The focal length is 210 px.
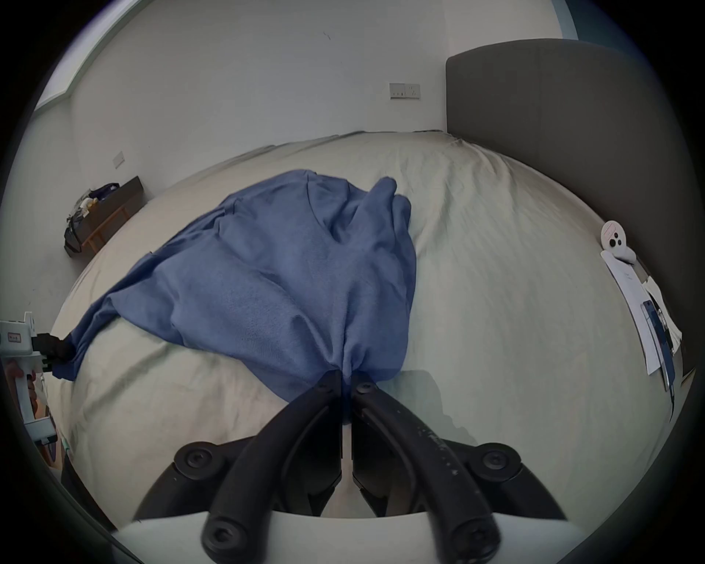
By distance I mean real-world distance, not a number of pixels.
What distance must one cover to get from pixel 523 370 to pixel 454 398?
0.202ft

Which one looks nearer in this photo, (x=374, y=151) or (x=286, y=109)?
(x=374, y=151)

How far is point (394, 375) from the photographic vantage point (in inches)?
4.59

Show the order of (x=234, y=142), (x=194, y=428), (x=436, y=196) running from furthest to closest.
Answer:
(x=234, y=142) → (x=436, y=196) → (x=194, y=428)

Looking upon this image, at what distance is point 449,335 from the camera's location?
0.465 feet

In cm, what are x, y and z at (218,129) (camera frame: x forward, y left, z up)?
(88.0, 83.1, 95.0)

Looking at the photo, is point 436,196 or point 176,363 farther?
point 436,196

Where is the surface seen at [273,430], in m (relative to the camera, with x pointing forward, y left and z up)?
(0.056, 0.027, -0.050)

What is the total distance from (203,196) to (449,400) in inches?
29.35

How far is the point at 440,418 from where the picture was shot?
0.103 meters

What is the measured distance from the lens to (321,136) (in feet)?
3.353

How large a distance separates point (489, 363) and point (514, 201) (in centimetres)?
33.0

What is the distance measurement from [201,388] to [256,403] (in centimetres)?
5.4

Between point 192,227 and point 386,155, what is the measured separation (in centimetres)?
51.1

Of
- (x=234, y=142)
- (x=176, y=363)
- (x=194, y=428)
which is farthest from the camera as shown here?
(x=234, y=142)

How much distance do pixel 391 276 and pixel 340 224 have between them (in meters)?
0.091

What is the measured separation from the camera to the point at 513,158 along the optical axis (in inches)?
20.55

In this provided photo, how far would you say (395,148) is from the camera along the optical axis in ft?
1.941

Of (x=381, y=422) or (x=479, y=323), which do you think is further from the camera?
(x=479, y=323)

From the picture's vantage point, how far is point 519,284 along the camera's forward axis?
16.3cm

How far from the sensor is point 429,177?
14.28 inches

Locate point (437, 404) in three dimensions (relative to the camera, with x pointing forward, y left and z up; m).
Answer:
(0.110, -0.053, -0.076)

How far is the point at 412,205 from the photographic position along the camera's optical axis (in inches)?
11.04
